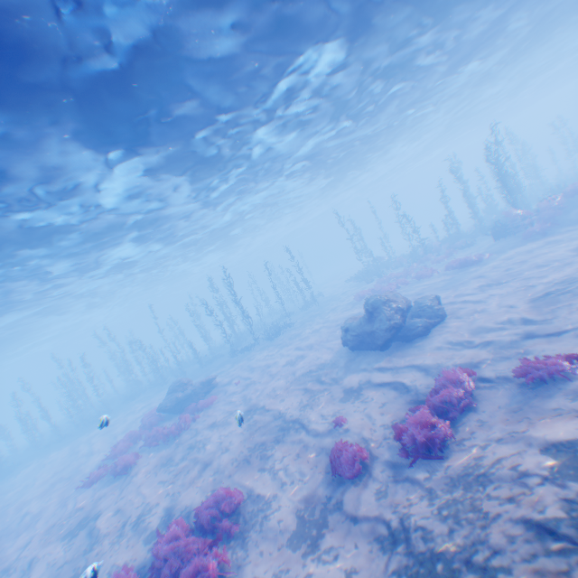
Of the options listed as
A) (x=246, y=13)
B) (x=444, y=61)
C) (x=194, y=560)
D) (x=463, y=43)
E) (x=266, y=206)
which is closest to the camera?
(x=194, y=560)

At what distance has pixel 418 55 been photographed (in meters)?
16.0

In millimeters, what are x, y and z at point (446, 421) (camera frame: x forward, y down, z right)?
(7016, 3212, 3826)

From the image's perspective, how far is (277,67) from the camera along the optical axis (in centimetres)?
1143

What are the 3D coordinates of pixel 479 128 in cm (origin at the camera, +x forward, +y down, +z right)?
(5478, -3039, 3604)

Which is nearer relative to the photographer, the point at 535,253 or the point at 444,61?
the point at 535,253

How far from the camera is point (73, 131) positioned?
9672mm

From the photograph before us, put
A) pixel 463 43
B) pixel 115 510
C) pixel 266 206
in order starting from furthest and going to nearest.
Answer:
pixel 266 206 → pixel 463 43 → pixel 115 510

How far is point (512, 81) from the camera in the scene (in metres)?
32.0

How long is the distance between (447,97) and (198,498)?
3388cm

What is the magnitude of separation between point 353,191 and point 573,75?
39.2 meters

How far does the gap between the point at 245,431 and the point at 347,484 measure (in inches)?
249

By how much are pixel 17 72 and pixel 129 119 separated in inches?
136

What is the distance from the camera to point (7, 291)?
20.5m

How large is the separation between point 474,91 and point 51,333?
6535 centimetres

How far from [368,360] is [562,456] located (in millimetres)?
8962

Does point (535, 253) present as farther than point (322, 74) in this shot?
Yes

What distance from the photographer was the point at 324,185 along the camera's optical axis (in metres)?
37.4

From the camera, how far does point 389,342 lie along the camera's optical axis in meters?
13.6

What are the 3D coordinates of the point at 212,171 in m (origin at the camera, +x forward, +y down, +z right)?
(17.62, -7.19, -4.65)

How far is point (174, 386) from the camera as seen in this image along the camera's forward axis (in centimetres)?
2050

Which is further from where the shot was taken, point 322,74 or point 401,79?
point 401,79

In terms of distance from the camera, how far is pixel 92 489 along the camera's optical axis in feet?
46.0
